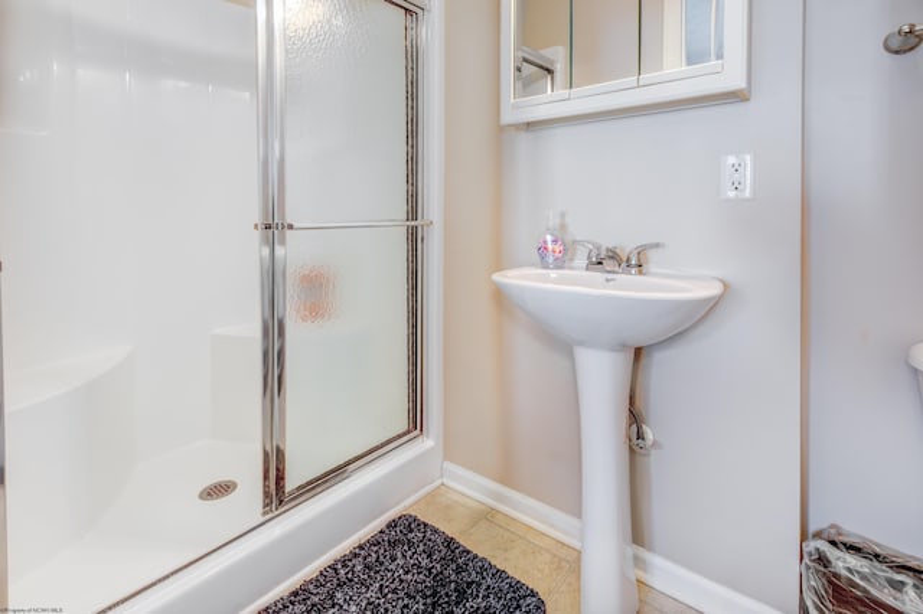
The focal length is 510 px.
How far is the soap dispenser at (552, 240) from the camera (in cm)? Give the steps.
Edge pixels: (549, 214), (553, 268)
True span: about 16.9 cm
Span in the image = sqrt((553 - 549)^2 + (268 - 214)^2) = 54 px
Depth = focal length * true span / span in the image = 510 * 16.9 / 54 = 159.6 cm
